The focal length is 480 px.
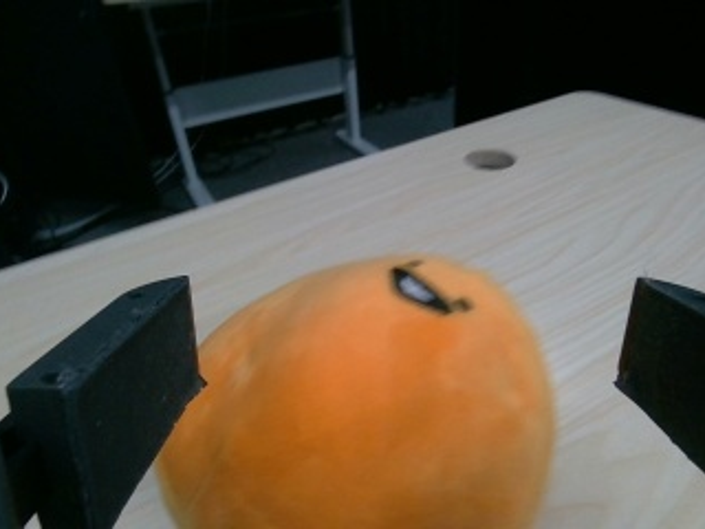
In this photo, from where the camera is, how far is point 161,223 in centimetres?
42.5

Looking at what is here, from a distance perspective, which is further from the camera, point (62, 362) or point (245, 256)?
point (245, 256)

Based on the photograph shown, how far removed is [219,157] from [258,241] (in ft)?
6.69

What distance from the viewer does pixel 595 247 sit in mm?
343

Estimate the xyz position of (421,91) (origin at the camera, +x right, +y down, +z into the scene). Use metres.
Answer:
(0.383, -0.953, 2.624)

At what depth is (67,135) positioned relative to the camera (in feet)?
4.93

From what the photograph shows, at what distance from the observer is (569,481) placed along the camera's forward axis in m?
0.21

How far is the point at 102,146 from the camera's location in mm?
1512

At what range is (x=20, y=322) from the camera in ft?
1.09

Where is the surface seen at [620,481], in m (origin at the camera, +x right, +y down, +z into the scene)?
(0.118, 0.095, 0.205)

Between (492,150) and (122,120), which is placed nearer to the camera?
(492,150)

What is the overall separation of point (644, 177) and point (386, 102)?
7.463 feet

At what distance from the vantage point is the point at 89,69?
139.1 cm

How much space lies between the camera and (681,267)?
0.32 m

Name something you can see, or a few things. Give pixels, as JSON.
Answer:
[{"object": "orange plush toy", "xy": [362, 402]}]

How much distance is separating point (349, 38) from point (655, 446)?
2055 millimetres

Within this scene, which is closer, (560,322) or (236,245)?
(560,322)

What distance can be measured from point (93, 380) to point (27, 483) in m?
0.01
